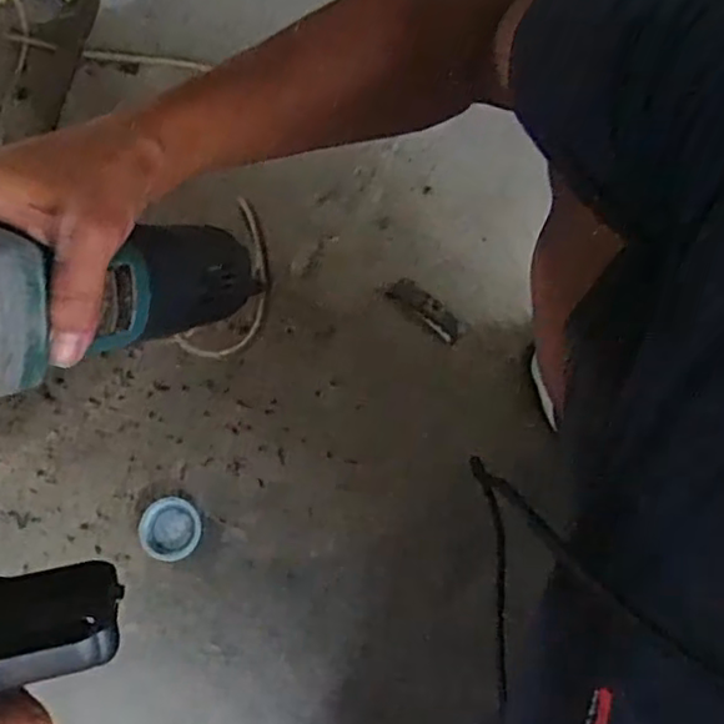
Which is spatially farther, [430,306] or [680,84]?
[430,306]

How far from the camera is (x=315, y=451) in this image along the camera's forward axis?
80.3 centimetres

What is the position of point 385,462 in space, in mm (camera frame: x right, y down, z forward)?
(24, 106, 797)

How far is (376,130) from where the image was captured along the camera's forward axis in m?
0.451

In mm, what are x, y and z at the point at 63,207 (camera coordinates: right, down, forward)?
(-132, -68, 331)

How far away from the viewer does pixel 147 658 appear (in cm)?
74.1

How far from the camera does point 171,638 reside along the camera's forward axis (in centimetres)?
75.1

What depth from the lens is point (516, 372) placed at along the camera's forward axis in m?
0.791

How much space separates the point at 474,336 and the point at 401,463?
0.513 ft

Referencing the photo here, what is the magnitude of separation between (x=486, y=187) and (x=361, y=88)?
1.391 feet

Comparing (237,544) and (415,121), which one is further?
(237,544)

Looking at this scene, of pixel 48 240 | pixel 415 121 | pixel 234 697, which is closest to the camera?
pixel 48 240

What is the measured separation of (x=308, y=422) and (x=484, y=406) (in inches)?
7.39

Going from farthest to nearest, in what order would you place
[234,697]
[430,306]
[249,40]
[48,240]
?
[249,40] → [430,306] → [234,697] → [48,240]

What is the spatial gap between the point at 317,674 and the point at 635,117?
1.959 feet

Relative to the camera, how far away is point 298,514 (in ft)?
2.592

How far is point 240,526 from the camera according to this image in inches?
31.00

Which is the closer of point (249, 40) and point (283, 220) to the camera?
point (283, 220)

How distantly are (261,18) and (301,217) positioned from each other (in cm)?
31.5

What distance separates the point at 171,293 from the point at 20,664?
0.208 meters

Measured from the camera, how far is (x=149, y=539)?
778 millimetres

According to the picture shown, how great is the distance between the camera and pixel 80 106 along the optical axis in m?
0.918

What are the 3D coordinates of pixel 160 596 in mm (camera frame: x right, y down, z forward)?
(-205, 238, 765)
